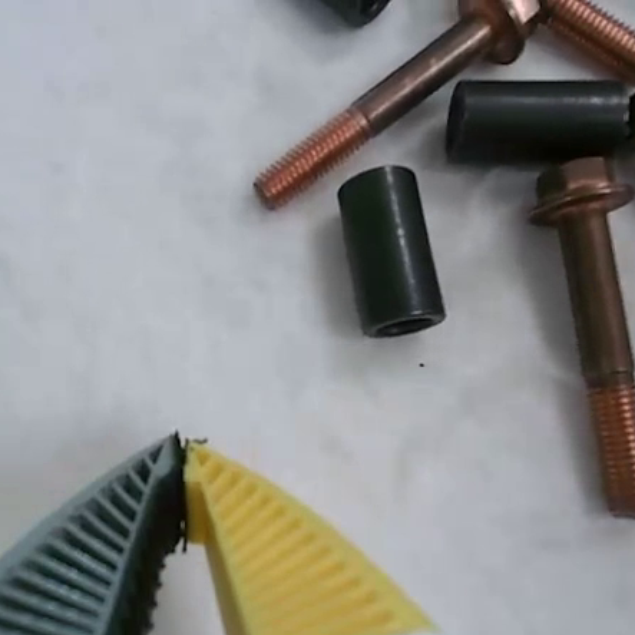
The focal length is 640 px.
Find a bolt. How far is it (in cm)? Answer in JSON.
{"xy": [599, 346], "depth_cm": 13.7}
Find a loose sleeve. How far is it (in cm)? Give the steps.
Location: (392, 251)
Edge pixels: (370, 170), (406, 332)
Span in pixels = √((406 - 370)² + (332 - 170)²) = 166 px
Physical span ≈ 3.7 cm
Depth = focal length × physical span / span in pixels = 640 × 3.7 / 166 = 14.3 cm
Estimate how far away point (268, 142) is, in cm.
16.9
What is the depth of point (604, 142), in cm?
14.2
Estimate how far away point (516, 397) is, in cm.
14.4
